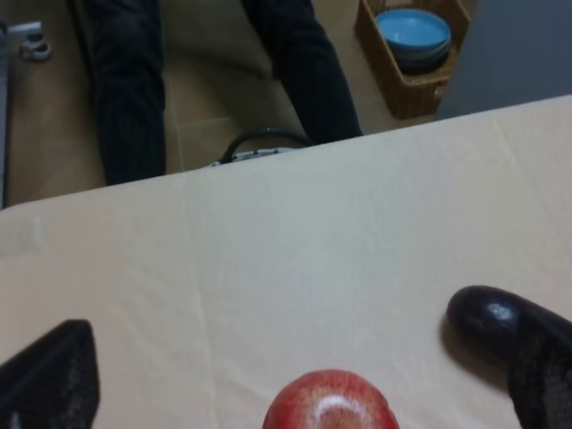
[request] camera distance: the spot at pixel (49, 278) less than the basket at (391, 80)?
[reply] Yep.
